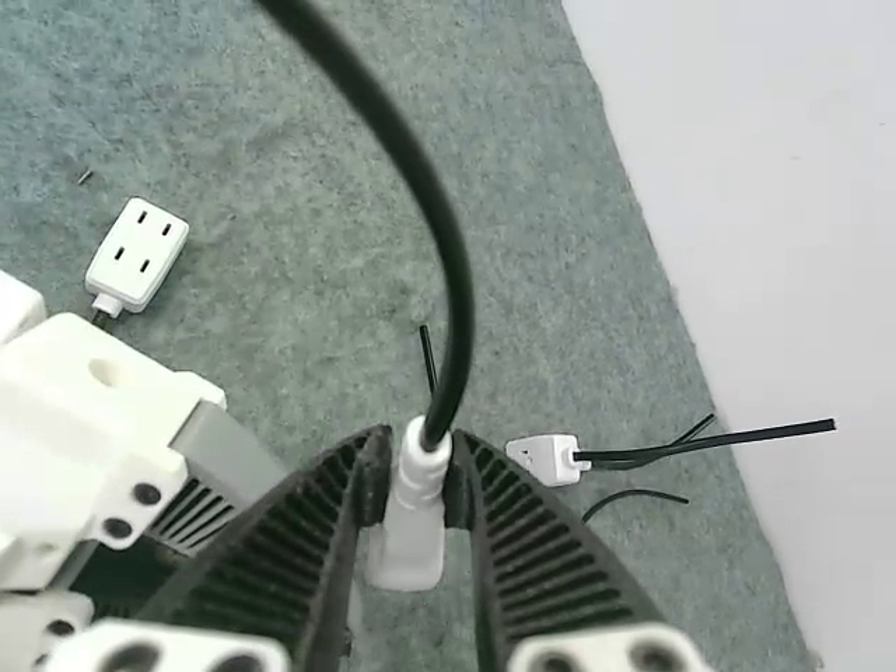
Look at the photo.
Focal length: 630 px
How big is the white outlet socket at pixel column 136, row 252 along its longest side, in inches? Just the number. 2.3
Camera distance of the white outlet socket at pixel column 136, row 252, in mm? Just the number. 301
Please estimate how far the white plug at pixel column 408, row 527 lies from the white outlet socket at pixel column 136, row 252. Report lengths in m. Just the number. 0.235
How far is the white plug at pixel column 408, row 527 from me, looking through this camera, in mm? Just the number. 133
